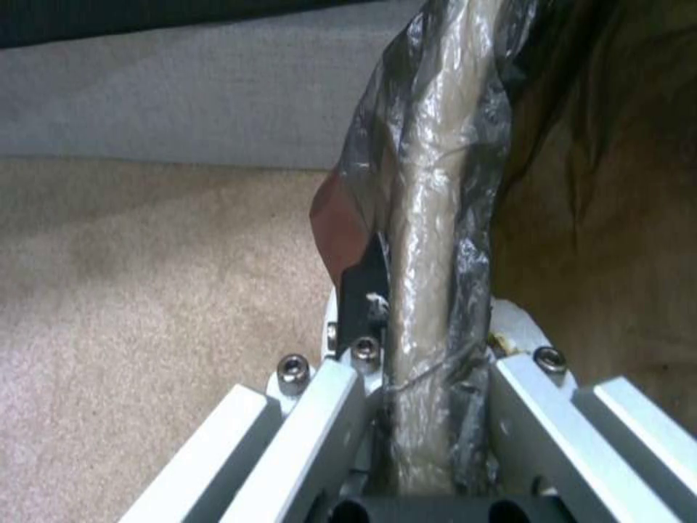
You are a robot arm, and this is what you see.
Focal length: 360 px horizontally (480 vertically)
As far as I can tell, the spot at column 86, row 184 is 48.1 centimeters from the camera.
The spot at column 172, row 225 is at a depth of 47.3 centimeters.
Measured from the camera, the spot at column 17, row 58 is 36.9 centimeters away.
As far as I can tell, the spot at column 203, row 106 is 41.8 centimeters from the camera.
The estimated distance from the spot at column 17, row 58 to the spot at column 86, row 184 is 13.8 centimeters.
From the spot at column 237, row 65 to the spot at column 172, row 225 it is 19.4 centimeters.
